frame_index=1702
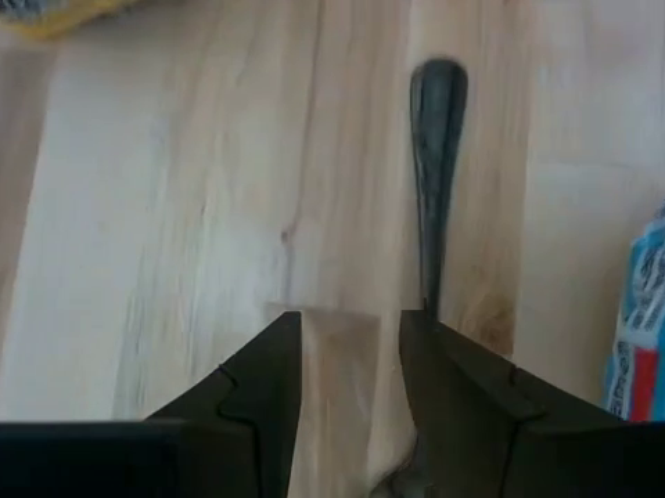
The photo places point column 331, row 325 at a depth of 15.2 cm.
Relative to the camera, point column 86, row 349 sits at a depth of 15.3 cm.
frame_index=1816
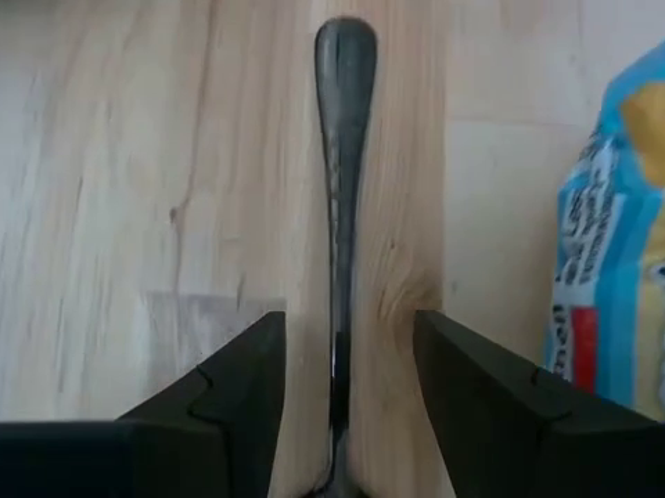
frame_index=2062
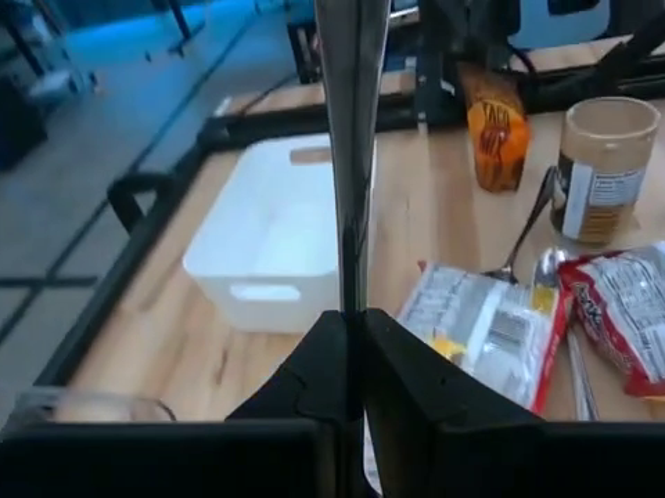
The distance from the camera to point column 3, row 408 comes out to 148.1 cm.
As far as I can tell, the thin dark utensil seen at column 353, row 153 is 8.4 cm from the camera.
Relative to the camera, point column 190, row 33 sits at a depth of 426.1 cm.
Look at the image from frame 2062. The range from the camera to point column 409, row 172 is 51.9 cm.
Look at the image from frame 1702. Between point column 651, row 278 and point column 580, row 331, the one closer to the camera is point column 651, row 278.
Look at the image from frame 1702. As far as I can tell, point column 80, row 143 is 16.3 cm from the camera.
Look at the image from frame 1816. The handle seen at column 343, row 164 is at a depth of 13.6 cm.
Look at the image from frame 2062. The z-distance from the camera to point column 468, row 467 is 4.9 cm.
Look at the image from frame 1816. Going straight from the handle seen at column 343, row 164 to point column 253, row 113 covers 3.3 cm.
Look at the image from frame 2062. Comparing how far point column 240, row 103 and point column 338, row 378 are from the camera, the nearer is point column 338, row 378.
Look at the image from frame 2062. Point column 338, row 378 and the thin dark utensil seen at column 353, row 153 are 4.1 cm apart.
